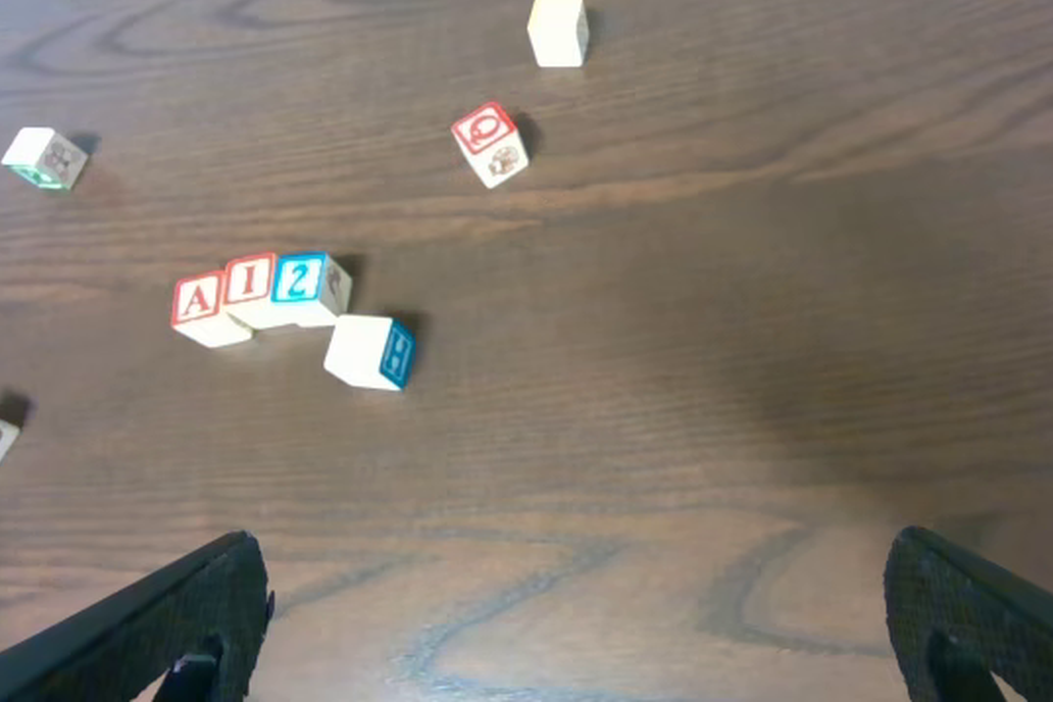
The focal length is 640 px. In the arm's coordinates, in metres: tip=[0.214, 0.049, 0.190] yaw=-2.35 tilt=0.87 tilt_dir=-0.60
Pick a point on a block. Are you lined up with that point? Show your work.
Block: at (369, 355)
Going straight down, the gripper lands at: (661, 615)
Offset right in the image ≈ -0.135 m
Offset up in the image ≈ 0.118 m
Image right, in the arm's axes = (cos(yaw), sin(yaw)) = (cos(-2.35), sin(-2.35)) = (-0.703, -0.711)
Image up, in the arm's axes = (-sin(yaw), cos(yaw)) = (0.711, -0.703)
Move = offset right * image right + offset up * image up = -0.135 * (-0.703, -0.711) + 0.118 * (0.711, -0.703) = (0.179, 0.013) m
Target = tip + move = (0.214, 0.049) + (0.179, 0.013) = (0.393, 0.062) m
Length of the move = sqrt(0.179^2 + 0.013^2) = 0.179 m
Lined up (within 0.02 m)? 0.179 >= 0.02, so no
